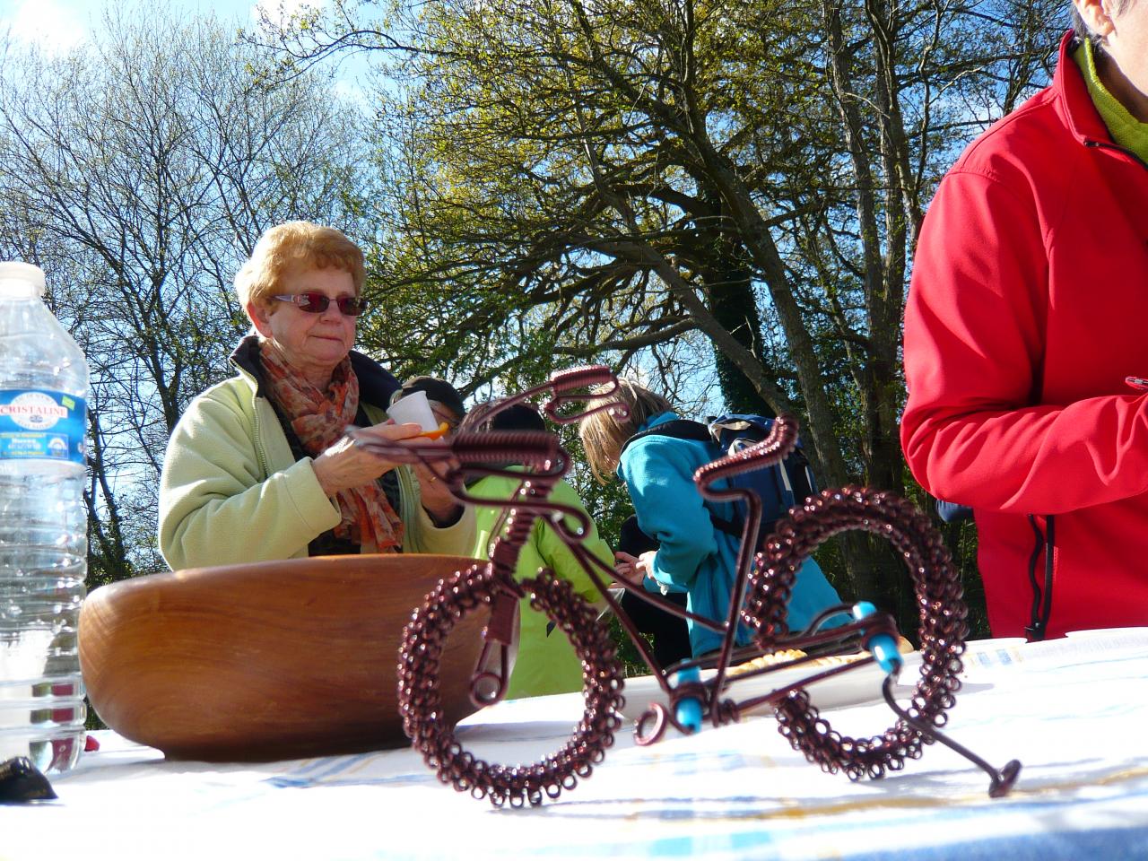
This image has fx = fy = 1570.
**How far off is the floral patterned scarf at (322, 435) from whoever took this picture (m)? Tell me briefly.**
It's about 2.28 m away.

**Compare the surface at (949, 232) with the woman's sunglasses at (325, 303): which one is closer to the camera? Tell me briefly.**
Should be the surface at (949, 232).

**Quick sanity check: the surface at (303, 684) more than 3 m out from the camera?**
no

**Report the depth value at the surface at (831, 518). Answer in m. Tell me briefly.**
The camera is 1.24 m from the surface at (831, 518).

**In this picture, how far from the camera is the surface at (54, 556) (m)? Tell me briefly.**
1.95 m or so.

